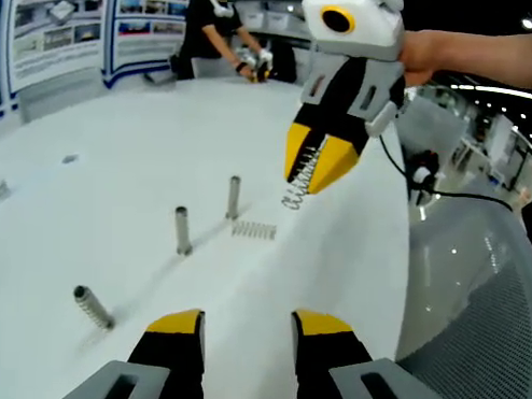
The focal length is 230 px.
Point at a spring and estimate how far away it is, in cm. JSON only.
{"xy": [251, 229], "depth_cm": 27.5}
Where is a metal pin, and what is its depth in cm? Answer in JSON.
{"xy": [85, 299], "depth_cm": 12.1}
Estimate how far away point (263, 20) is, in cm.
191.2
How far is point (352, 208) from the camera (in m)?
0.340
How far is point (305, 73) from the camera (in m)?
2.035
